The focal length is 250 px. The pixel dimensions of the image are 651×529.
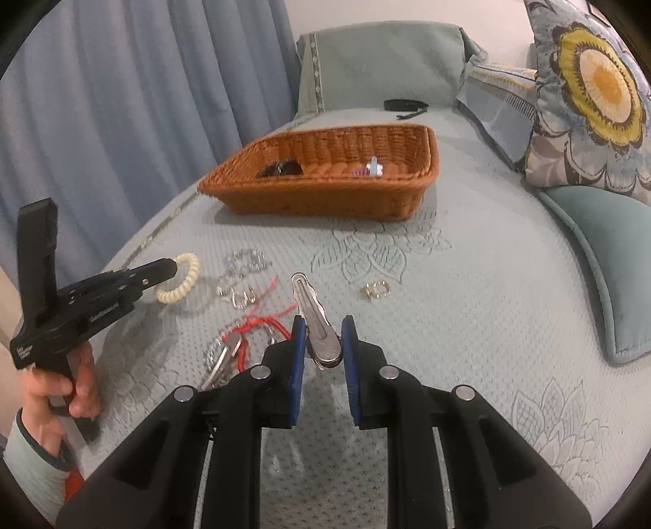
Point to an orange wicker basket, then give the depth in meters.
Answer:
[326, 204], 0.252 meters

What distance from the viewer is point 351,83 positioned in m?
0.899

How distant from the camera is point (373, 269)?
0.210 metres

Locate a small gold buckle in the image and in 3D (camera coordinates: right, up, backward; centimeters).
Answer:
[376,289], at (4.1, -1.9, -19.3)

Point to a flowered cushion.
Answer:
[593, 93]

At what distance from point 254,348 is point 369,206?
0.165 m

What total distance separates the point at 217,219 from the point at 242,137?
653 mm

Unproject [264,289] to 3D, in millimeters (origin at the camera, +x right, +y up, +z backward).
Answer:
(-52, -22, -215)

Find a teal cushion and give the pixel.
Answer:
[610,252]

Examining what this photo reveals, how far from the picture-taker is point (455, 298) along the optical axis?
175 mm

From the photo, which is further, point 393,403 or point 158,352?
point 158,352

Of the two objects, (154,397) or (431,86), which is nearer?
(154,397)

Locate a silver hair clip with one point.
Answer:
(309, 297)

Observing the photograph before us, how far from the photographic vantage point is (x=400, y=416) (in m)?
0.059

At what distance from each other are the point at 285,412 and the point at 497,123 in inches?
25.46

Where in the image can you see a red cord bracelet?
[267, 320]

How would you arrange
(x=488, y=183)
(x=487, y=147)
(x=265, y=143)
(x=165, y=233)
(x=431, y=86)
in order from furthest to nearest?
(x=431, y=86), (x=487, y=147), (x=265, y=143), (x=165, y=233), (x=488, y=183)

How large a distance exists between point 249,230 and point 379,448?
26.1 centimetres

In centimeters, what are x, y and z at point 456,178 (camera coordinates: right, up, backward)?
(19.1, 12.4, -31.1)

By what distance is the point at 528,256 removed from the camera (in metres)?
0.193

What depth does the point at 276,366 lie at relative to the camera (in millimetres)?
83

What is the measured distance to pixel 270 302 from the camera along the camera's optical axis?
0.203m

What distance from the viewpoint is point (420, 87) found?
80.4 centimetres
